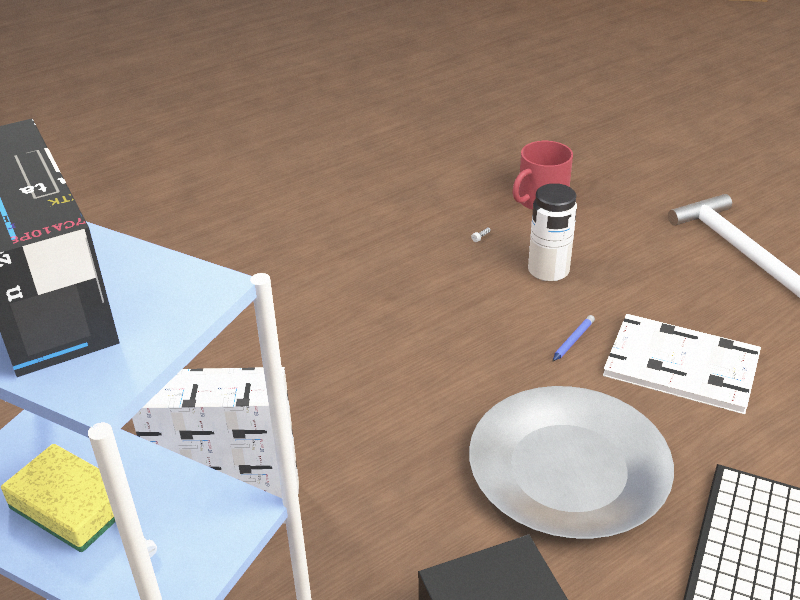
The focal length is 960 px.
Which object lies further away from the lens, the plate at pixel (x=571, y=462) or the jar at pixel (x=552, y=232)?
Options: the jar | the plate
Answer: the jar
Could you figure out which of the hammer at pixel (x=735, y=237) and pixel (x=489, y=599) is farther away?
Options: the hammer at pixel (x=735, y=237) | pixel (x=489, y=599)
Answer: the hammer at pixel (x=735, y=237)
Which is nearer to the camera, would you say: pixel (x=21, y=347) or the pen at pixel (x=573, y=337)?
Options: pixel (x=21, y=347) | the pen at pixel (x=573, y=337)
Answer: pixel (x=21, y=347)
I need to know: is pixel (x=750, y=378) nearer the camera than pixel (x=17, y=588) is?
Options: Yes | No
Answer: No
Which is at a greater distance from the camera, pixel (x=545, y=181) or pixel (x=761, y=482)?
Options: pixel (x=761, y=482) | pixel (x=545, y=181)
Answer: pixel (x=545, y=181)
